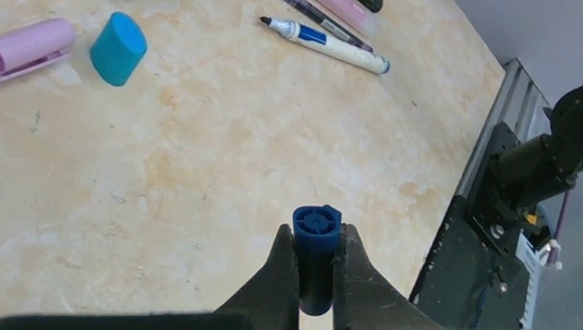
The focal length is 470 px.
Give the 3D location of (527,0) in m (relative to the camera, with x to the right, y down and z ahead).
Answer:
(0.349, -0.243, 0.673)

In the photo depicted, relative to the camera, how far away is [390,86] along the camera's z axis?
44.4 cm

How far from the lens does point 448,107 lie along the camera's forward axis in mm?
503

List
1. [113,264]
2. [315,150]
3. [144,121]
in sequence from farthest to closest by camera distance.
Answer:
[315,150] → [144,121] → [113,264]

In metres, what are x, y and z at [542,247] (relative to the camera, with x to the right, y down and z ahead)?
(0.273, 0.090, 0.492)

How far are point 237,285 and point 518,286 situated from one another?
301 millimetres

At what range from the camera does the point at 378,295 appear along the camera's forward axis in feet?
0.294

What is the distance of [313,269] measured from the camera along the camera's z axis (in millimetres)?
124

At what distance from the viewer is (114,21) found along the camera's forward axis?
0.789 ft

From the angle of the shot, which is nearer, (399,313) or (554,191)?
(399,313)

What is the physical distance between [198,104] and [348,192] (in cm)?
12.4

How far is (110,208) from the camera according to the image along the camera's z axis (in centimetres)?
23.1

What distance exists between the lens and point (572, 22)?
659mm

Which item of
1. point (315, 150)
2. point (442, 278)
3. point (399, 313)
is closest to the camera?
point (399, 313)

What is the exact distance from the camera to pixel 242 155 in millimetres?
296

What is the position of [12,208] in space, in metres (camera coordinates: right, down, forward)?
(-0.117, 0.018, 0.205)

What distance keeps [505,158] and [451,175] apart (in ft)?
0.232

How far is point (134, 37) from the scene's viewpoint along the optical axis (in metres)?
0.244

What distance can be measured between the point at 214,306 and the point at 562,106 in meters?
0.367

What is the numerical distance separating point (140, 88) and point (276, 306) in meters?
0.214

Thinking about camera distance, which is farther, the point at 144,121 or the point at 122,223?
the point at 144,121

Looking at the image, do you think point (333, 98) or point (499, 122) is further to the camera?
point (499, 122)

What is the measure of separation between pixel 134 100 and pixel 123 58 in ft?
0.090
